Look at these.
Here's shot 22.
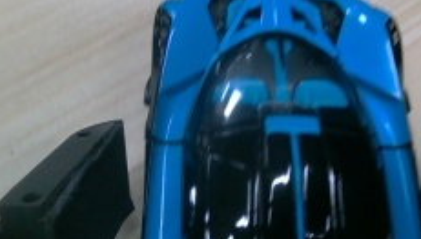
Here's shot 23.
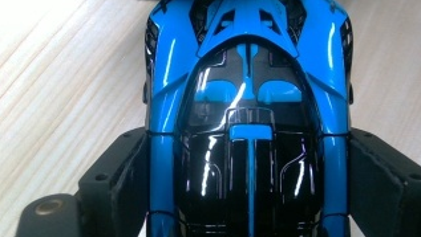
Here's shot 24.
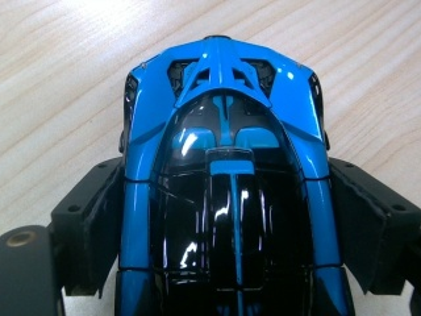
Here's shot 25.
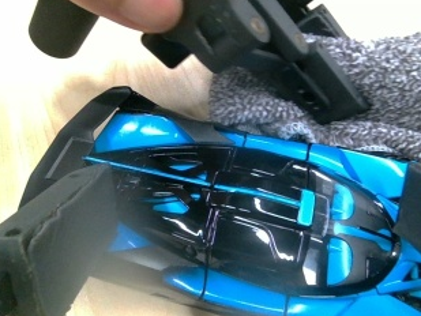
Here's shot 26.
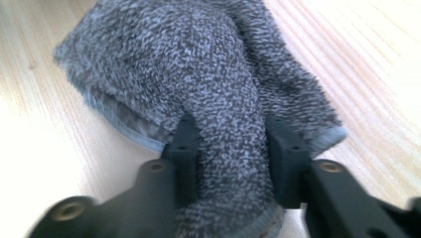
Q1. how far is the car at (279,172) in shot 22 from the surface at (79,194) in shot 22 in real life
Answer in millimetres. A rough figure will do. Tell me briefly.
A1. About 36 millimeters.

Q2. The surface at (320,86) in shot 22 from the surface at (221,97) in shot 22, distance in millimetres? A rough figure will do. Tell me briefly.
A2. 21 millimeters

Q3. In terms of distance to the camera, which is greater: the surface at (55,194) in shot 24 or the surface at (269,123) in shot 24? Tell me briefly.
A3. the surface at (55,194) in shot 24

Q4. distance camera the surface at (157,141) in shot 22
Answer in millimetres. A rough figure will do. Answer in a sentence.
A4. It's 81 millimeters away.

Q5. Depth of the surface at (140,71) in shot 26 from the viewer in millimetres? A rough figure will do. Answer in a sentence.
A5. That's 93 millimeters.

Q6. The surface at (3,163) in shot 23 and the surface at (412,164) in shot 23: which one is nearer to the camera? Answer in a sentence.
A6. That's the surface at (412,164) in shot 23.

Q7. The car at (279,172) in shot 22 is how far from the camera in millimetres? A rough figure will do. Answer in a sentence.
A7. I'd say 74 millimeters.

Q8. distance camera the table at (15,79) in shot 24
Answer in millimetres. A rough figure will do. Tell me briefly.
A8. About 121 millimeters from the camera.

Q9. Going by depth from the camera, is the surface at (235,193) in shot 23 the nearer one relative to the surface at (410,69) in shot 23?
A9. Yes

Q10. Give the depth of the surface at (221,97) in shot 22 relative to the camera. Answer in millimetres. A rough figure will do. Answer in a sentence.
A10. It's roughly 83 millimeters from the lens.

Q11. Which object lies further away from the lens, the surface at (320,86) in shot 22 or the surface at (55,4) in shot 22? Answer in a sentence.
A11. The surface at (55,4) in shot 22 is more distant.

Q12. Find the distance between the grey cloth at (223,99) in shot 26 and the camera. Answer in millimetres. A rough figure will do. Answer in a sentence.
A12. The camera is 86 millimeters from the grey cloth at (223,99) in shot 26.

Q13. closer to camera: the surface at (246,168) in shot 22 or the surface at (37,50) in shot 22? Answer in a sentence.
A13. The surface at (246,168) in shot 22 is nearer the lens.

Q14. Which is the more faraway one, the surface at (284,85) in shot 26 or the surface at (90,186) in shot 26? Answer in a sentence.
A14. It would be the surface at (90,186) in shot 26.

